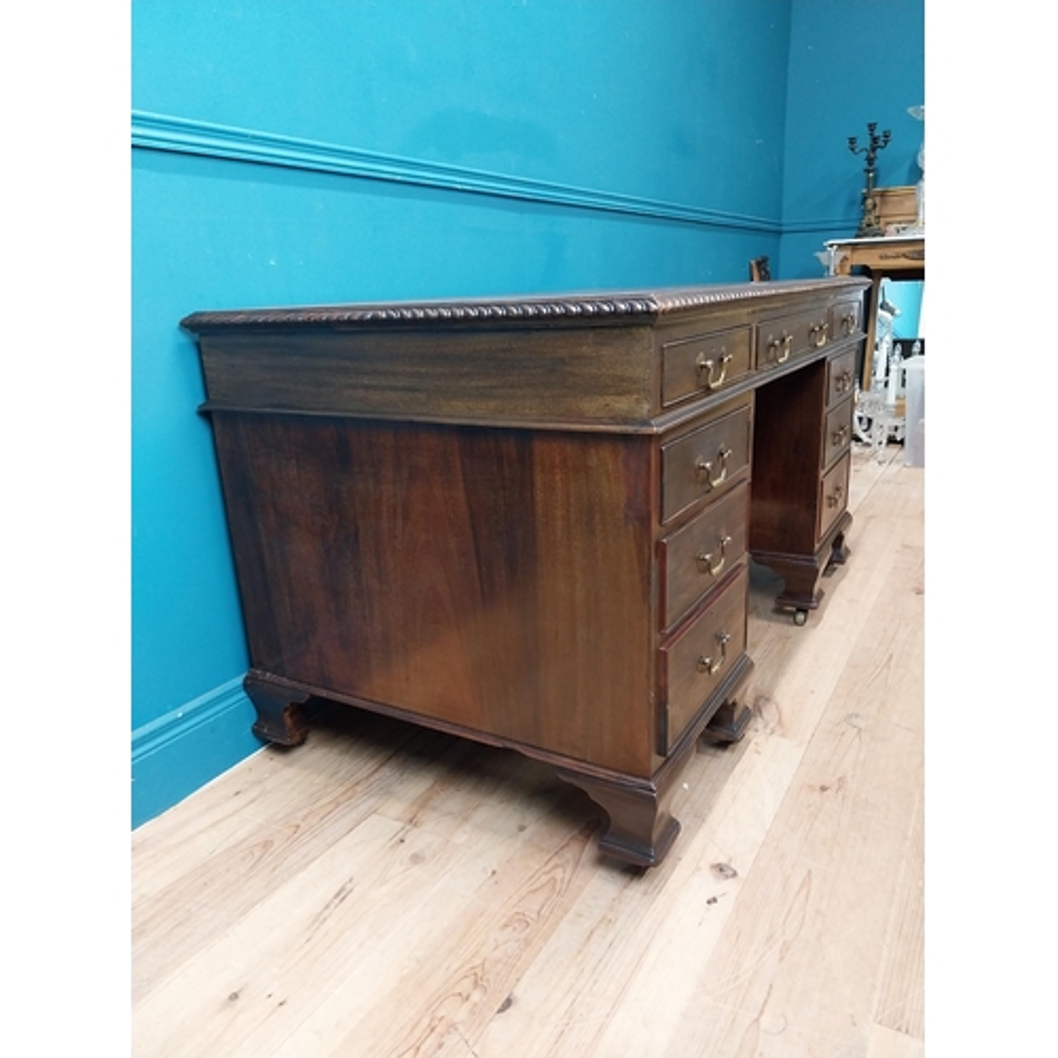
> Now determine: the desk side panel or the brass candelabra, which is farther from the camera?
It would be the brass candelabra.
> The carved bracket foot at x=631, y=817 and the brass candelabra: which is the larger item?
I'd go with the brass candelabra.
> The drawer front at x=703, y=657 is how far from the camera?
Estimated at 1.93 meters.
> Where along the depth axis is the carved bracket foot at x=631, y=817, counting from the camera?
Close to 1.82 meters.
